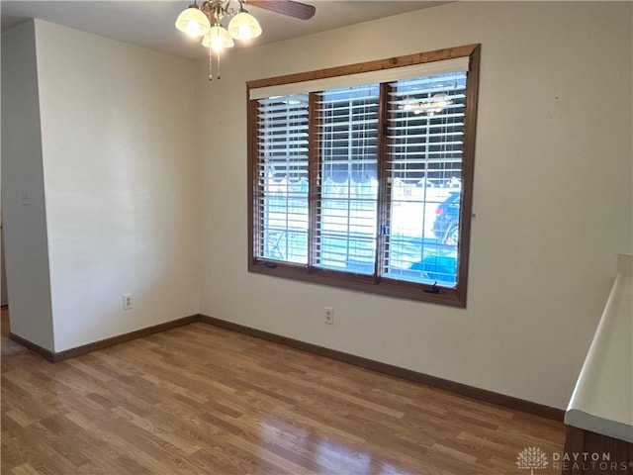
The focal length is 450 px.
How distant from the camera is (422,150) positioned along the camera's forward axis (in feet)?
9.51

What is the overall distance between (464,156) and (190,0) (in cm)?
191

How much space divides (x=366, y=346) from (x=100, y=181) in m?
2.39

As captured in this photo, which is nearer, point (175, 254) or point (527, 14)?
point (527, 14)

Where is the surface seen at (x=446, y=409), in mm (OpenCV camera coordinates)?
(778, 1026, 2666)

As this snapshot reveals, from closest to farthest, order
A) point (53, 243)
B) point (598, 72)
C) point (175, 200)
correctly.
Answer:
point (598, 72) → point (53, 243) → point (175, 200)

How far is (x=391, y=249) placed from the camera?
3111 mm

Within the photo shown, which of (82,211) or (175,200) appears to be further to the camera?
(175,200)

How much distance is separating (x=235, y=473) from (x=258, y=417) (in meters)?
0.51

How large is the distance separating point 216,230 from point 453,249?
86.5 inches

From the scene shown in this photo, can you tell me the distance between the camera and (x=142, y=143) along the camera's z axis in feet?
12.2

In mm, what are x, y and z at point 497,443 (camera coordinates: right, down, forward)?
(933, 1066, 2305)

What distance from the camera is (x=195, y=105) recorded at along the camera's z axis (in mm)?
4102

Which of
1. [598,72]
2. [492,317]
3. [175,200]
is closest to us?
[598,72]

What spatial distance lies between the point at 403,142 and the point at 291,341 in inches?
71.7

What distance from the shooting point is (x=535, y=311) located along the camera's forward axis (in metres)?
2.57

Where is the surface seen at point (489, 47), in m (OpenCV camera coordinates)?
(1.01, -1.11, 2.60)

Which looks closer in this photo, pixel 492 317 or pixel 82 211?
pixel 492 317

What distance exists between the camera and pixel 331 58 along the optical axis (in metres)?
3.21

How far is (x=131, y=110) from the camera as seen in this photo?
3627 mm

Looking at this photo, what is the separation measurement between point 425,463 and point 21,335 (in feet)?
10.8

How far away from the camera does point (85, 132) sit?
131 inches

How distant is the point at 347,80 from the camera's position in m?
3.12
